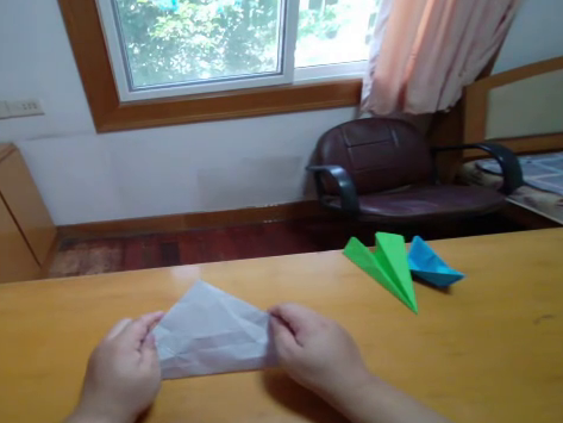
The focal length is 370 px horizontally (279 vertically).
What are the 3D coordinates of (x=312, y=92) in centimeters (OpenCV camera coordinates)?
(10.7, -66.7, 175.1)

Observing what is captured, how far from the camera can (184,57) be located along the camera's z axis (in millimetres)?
4859

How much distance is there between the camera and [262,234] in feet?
6.163

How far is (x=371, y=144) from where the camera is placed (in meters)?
1.810

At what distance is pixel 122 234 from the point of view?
1834 millimetres

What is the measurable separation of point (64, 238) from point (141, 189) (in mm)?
562

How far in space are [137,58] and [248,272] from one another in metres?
5.327

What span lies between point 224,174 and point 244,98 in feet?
1.519

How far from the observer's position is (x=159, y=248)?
1.803 metres

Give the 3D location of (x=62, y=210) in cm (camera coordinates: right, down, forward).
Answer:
(-111.7, -1.9, 171.7)

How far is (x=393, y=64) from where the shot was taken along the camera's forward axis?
175.9 centimetres

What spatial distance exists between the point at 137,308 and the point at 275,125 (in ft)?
5.008

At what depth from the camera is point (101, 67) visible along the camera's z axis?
4.569 ft

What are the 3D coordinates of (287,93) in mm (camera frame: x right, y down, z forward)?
(8, -668, 1734)

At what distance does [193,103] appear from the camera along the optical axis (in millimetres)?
1604

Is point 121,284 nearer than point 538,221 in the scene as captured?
Yes

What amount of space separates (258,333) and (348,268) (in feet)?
0.796

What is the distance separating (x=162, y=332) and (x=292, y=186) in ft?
5.515

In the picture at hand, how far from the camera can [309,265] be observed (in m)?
0.611
